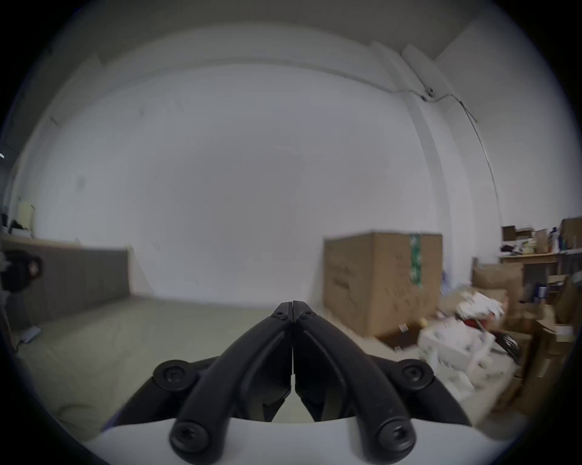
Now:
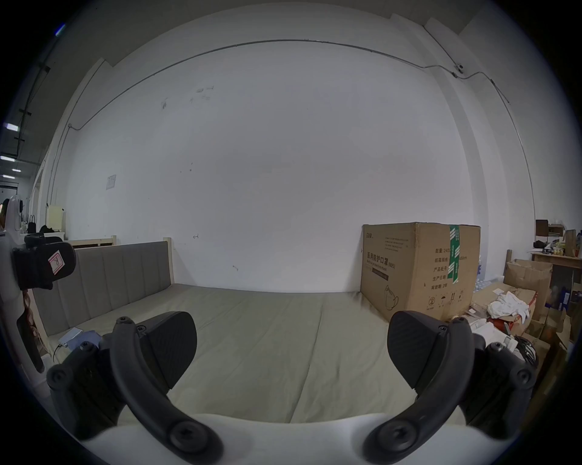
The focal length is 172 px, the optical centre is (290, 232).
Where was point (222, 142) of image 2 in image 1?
[190, 151]
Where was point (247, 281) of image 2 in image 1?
[207, 294]
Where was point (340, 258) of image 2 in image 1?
[301, 270]
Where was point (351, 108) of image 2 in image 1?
[318, 126]
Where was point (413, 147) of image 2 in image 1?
[375, 164]
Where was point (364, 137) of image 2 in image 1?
[328, 154]
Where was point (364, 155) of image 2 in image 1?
[327, 171]
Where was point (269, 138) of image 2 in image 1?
[236, 150]
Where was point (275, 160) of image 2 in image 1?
[240, 172]
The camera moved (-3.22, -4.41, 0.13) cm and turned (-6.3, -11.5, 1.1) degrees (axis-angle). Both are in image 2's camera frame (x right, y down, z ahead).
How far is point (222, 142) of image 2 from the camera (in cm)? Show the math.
Same point in image 1: (190, 151)
Lens distortion: too large to triangulate
Depth by eye ≈ 119.6 cm
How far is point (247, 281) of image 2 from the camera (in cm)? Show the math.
Same point in image 1: (207, 294)
Lens distortion: too large to triangulate
Depth by eye ≈ 120.7 cm
